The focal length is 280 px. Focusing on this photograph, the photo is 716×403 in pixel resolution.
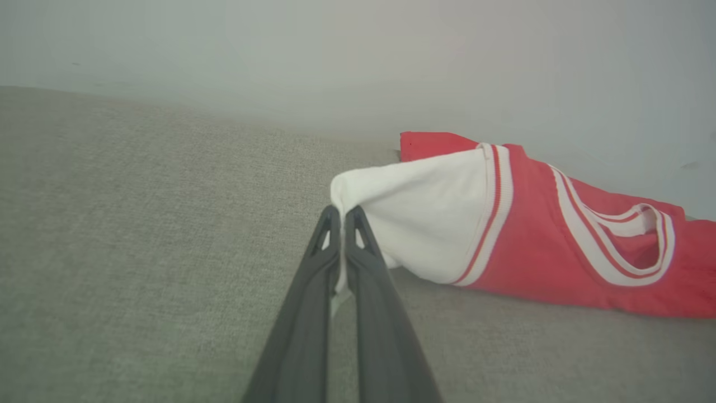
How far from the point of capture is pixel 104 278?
0.139m

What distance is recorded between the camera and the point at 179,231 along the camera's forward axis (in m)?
0.169

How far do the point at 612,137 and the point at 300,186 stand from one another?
0.570 meters

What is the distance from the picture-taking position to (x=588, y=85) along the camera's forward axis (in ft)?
1.334

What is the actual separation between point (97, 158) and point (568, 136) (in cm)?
63.5

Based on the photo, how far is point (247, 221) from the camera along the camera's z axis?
18.6cm

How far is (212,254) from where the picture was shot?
0.163 meters

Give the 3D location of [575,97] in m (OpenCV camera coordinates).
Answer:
(0.348, -0.153, 0.421)

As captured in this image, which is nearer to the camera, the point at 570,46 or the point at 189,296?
the point at 189,296

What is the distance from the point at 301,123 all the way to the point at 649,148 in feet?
2.116

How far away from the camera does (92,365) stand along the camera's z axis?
114mm

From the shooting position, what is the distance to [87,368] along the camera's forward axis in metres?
0.113

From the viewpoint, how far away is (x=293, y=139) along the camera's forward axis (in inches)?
10.89

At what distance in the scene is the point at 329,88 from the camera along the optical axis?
0.416 m

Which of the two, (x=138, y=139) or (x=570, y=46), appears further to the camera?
(x=570, y=46)

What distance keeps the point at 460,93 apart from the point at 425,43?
9.5cm

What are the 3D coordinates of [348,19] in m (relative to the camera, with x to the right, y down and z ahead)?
(-0.011, -0.227, 0.351)

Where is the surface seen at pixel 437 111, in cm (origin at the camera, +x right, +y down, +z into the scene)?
(13.1, -13.4, 44.0)

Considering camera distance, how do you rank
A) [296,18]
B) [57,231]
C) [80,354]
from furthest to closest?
[296,18]
[57,231]
[80,354]

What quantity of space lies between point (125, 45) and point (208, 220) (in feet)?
1.248

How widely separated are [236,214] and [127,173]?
8.7 centimetres

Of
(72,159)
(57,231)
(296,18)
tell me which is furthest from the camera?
(296,18)

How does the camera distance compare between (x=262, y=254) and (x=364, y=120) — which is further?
(x=364, y=120)
